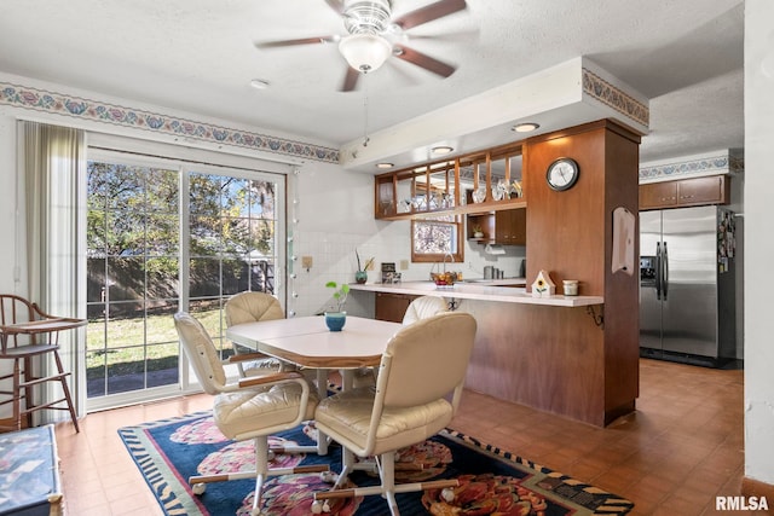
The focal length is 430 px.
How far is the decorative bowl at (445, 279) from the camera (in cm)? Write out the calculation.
Endpoints: (432, 280), (459, 277)
Real size: about 28.4 cm
Apparent size = sqrt((459 - 432)^2 + (280 - 277)^2) = 27 px
Depth = focal length * real size / apparent size = 430 * 28.4 / 27 = 452.3 cm
